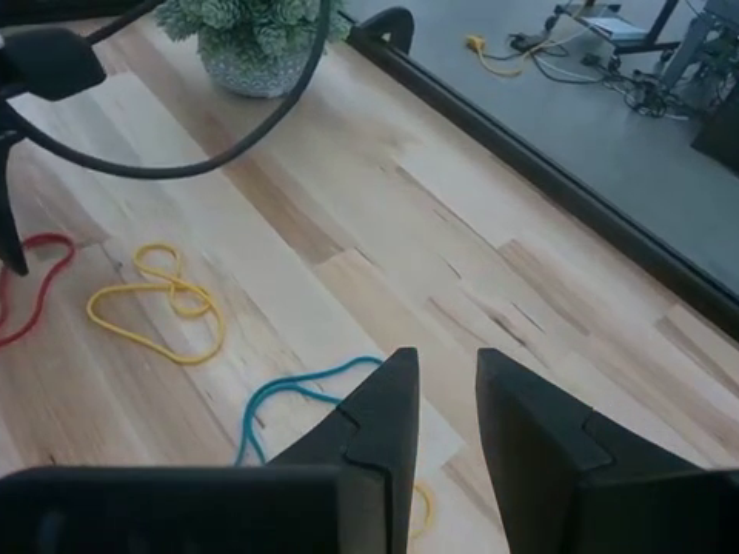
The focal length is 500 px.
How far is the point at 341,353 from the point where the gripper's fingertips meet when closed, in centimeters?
19.2

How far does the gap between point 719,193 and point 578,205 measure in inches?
86.96

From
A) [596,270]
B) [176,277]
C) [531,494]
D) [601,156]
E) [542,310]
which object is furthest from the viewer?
[601,156]

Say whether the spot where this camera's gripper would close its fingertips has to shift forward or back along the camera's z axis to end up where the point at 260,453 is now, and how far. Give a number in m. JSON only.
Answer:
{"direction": "forward", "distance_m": 0.142}

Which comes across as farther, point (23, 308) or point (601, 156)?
point (601, 156)

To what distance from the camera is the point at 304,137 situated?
0.431 meters

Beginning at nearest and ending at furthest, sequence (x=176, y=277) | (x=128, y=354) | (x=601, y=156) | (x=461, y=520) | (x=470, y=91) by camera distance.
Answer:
(x=461, y=520)
(x=128, y=354)
(x=176, y=277)
(x=601, y=156)
(x=470, y=91)

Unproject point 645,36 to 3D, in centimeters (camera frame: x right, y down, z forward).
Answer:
(163.4, -142.5, 285.3)

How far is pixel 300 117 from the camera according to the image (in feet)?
1.474

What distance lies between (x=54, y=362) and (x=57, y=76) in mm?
143

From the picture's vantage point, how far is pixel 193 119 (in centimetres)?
42.1

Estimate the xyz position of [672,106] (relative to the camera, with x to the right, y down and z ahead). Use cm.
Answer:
(160.8, -90.4, 255.7)

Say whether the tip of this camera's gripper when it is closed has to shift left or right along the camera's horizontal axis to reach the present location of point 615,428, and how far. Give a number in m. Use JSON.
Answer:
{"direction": "right", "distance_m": 0.017}

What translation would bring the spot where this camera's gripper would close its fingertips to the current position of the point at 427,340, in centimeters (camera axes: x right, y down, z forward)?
(1.9, 2.1, 20.3)

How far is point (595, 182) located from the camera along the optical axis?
79.43 inches

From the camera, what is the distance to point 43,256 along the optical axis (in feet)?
1.009

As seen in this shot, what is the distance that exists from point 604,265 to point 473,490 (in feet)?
0.724

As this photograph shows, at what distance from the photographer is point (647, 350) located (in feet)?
1.094

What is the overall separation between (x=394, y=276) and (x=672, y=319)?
210mm

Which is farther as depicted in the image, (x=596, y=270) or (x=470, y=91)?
(x=470, y=91)

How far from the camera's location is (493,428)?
0.296ft

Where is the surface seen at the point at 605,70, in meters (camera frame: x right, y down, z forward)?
(1.329, -1.164, 2.732)

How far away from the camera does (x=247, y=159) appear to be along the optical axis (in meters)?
0.400

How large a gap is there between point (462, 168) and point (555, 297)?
0.149 metres

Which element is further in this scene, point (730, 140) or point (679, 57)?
point (679, 57)

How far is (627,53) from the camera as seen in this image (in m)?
2.833

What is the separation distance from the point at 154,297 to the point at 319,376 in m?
0.108
